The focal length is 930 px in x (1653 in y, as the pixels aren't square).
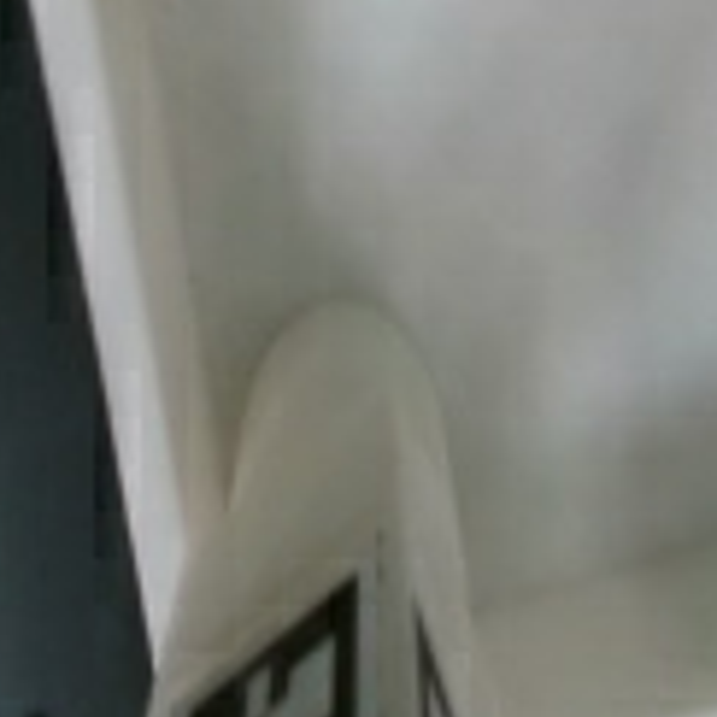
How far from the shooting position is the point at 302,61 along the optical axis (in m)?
0.132

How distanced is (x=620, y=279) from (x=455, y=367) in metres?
0.026

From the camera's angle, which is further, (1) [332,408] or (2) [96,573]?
(2) [96,573]

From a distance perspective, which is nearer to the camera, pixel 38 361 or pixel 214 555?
pixel 214 555

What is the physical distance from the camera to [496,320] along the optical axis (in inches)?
5.52

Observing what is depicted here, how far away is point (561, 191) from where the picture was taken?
0.448 ft

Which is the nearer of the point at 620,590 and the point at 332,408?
the point at 332,408

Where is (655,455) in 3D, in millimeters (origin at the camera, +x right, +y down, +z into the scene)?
(47, 9, 145)

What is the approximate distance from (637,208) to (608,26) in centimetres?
1.6

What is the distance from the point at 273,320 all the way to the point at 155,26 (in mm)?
29

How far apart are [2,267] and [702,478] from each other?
0.360ft

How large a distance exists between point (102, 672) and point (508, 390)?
7.2cm

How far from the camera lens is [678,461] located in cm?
14.5

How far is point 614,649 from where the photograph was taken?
0.137 meters

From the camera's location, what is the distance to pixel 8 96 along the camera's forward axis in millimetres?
137

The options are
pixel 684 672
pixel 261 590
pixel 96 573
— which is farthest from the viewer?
pixel 96 573

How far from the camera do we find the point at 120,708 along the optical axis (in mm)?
158

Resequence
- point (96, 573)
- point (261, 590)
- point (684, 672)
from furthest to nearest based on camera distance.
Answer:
point (96, 573), point (684, 672), point (261, 590)

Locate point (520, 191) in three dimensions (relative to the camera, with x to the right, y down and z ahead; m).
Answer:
(0.024, -0.014, 0.136)

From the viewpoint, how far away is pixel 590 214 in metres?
0.137

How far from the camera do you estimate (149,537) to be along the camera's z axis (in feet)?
0.382

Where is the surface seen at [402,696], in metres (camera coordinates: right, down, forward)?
(0.004, 0.016, 0.079)

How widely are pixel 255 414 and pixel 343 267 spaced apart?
0.018m
